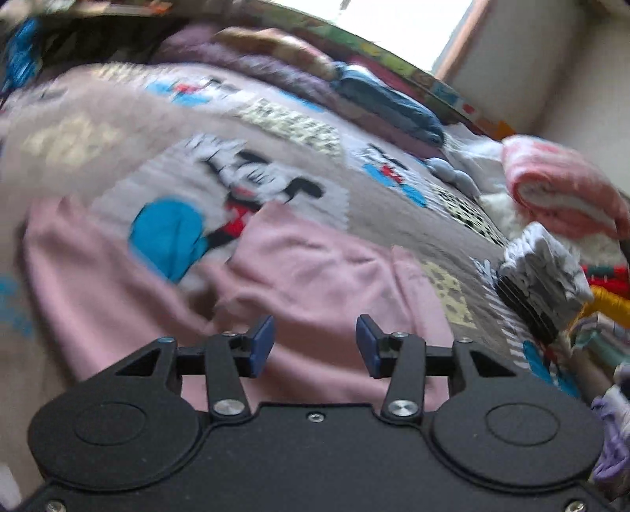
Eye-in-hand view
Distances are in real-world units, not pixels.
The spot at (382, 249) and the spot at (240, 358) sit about 13.0 in from each other.
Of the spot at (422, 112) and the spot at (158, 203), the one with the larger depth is the spot at (422, 112).
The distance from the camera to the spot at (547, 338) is 17.6 in.
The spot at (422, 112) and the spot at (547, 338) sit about 43.0 in from each other.
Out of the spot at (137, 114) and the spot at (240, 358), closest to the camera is the spot at (240, 358).
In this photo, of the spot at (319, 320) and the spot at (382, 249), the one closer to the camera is the spot at (319, 320).
